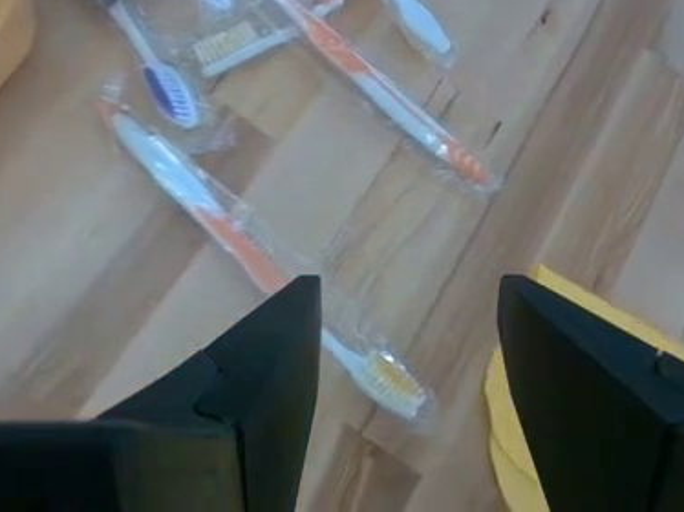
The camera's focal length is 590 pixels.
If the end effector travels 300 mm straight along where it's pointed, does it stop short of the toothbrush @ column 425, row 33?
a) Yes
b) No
b) No
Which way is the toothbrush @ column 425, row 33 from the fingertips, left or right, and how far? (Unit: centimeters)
right: 1.9 cm
